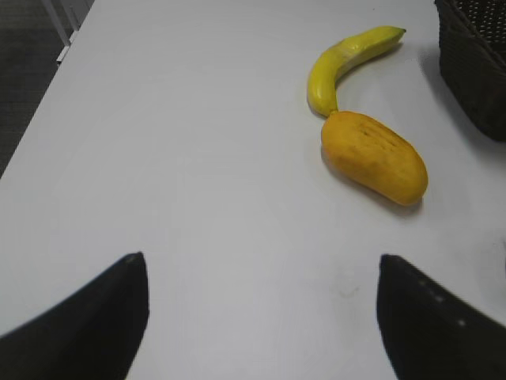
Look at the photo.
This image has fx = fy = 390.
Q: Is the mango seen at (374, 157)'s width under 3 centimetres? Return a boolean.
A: False
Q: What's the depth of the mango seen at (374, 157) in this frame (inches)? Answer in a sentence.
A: Looking through the camera, the mango seen at (374, 157) is about 13.9 inches away.
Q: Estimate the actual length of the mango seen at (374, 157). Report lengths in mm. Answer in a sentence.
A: From one end to the other, the mango seen at (374, 157) is roughly 109 millimetres.
